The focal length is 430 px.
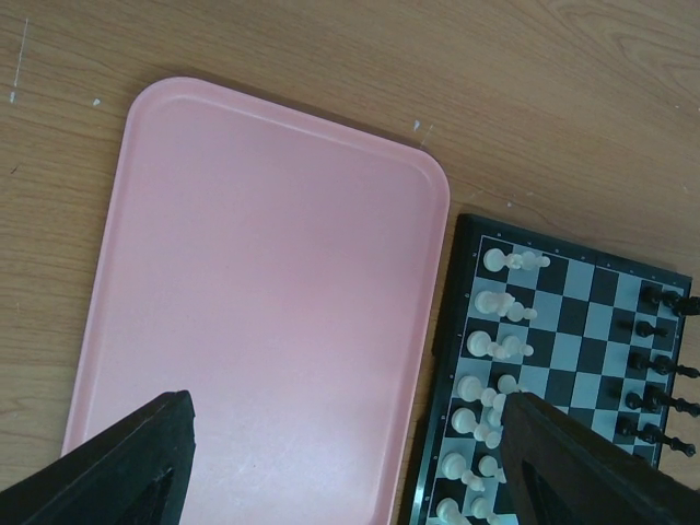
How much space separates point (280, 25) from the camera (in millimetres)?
281

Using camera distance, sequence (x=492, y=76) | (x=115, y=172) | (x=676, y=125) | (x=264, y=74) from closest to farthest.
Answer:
(x=115, y=172)
(x=264, y=74)
(x=492, y=76)
(x=676, y=125)

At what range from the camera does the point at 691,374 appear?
388 millimetres

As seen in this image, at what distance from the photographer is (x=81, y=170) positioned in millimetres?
243

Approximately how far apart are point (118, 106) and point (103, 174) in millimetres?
41

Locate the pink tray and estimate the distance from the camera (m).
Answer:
(272, 275), 0.286 m

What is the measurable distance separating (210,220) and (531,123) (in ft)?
0.91

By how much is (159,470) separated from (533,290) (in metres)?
0.33

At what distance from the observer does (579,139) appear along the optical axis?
385 mm

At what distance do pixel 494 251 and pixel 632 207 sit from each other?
19.2 centimetres

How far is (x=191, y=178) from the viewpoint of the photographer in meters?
0.26

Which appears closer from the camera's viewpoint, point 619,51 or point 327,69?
point 327,69

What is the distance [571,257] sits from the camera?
366 mm

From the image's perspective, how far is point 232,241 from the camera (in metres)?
0.28

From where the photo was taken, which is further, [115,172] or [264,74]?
[264,74]

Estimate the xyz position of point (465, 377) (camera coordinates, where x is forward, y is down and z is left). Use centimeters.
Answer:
(32.9, 8.7, -9.2)

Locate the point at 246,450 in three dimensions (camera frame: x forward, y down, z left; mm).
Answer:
(285, 124, 67)

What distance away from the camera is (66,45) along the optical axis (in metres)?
0.24
